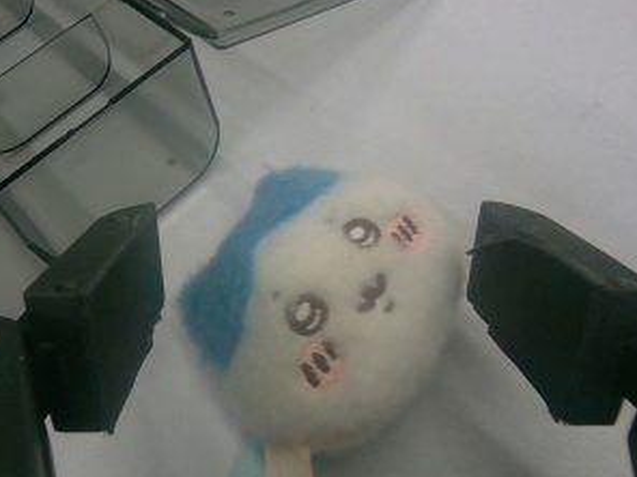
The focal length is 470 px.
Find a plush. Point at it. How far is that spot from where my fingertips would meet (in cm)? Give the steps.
Where the fingertips would meet: at (320, 263), depth ≈ 11.2 cm
Plush: at (319, 297), depth ≈ 9.2 cm
Ahead = object depth - fingertip depth = 9.2 - 11.2 = -2.0 cm
Right of the fingertips ≈ -0.2 cm
Down from the fingertips ≈ 0.6 cm
Total distance = √(ahead² + right² + down²) = √((-2.0)² + (-0.2)² + 0.6²) = 2.1 cm
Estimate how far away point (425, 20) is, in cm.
16.8
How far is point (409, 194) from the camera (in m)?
0.106
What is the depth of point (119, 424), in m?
0.116
